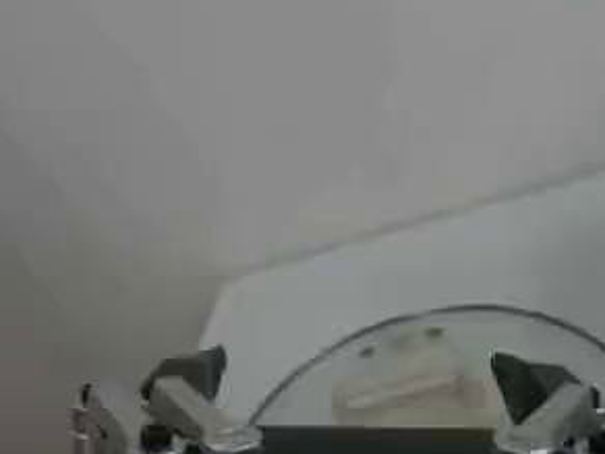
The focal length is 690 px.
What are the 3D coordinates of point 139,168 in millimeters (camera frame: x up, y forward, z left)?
(63, 734, 172)

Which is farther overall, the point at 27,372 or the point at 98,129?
the point at 27,372

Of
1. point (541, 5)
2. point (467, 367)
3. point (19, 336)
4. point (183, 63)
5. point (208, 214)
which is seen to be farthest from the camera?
point (19, 336)

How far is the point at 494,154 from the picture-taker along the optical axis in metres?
0.678

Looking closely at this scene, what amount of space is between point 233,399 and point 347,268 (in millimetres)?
182

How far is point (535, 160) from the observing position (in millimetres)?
676

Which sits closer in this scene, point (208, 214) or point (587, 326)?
point (587, 326)

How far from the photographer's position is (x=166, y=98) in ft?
2.272

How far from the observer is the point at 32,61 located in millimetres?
690

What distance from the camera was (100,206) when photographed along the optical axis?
2.500ft

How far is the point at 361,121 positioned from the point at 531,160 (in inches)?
6.90

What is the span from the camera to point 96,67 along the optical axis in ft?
2.250

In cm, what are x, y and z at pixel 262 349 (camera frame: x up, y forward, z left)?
(-11.1, 63.3, 3.6)

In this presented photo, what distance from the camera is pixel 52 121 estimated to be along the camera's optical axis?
0.719 m

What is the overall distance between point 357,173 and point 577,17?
257 mm

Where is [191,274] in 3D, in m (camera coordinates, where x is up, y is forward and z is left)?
(-0.054, 0.791, 0.125)

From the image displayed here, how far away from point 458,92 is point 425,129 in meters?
0.049

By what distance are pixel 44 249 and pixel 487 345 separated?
526mm

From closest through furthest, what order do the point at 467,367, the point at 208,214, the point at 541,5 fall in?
1. the point at 467,367
2. the point at 541,5
3. the point at 208,214

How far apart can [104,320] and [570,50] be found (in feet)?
1.971

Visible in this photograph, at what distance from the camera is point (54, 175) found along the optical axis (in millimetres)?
750

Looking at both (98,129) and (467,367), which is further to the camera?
(98,129)

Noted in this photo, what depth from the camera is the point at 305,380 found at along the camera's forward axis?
55.4cm
